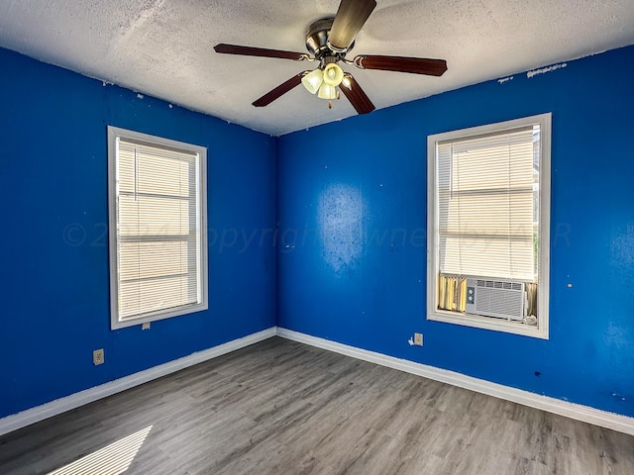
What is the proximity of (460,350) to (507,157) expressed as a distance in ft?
5.73

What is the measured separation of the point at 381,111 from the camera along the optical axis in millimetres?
3350

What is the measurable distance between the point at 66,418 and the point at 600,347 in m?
3.98

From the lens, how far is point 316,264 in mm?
3969

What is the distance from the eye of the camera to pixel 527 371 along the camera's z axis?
8.44ft

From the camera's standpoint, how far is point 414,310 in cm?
317

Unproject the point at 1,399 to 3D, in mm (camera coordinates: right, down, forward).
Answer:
(-2187, 1123, 2209)

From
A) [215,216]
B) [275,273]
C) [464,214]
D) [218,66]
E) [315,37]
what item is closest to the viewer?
[315,37]

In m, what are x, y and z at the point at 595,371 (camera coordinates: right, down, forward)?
(2.04, 0.98, 2.33)

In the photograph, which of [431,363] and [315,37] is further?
[431,363]

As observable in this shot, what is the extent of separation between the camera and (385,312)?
337 centimetres

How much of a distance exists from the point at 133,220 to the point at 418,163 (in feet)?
9.01

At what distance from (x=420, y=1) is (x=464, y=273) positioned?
216cm

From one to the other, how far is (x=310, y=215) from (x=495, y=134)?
216 centimetres

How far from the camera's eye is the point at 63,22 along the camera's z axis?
1.94 metres

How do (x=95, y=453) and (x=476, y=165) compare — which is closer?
(x=95, y=453)

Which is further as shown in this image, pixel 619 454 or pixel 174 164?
pixel 174 164

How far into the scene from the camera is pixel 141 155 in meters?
2.98

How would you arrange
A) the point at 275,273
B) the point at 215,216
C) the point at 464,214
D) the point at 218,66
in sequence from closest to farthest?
the point at 218,66 < the point at 464,214 < the point at 215,216 < the point at 275,273

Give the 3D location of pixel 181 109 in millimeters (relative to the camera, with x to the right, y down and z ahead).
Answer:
(-1382, -1311, 3258)

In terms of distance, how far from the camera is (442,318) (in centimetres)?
298

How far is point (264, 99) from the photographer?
226cm

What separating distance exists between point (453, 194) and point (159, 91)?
9.38ft
